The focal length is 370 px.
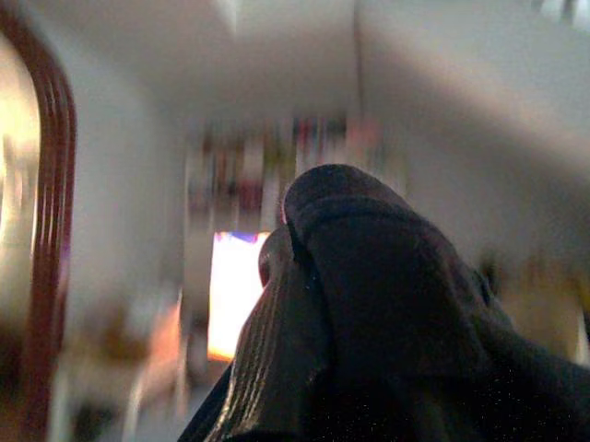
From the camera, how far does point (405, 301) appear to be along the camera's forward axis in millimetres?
62

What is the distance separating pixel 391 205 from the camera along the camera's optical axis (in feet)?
0.254

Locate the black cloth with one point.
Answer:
[369,313]

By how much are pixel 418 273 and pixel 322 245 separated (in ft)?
0.060

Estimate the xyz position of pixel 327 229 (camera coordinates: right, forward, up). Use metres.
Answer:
(0.006, 0.073, -0.003)

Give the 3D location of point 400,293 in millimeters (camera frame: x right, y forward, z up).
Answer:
(18, 63, -13)

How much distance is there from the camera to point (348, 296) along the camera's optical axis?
0.206ft

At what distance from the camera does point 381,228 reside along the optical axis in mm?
71

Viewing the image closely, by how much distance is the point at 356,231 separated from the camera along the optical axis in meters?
0.071

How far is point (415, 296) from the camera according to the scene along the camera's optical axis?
62 mm

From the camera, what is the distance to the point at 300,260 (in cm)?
7.2

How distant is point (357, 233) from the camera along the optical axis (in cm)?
7.1
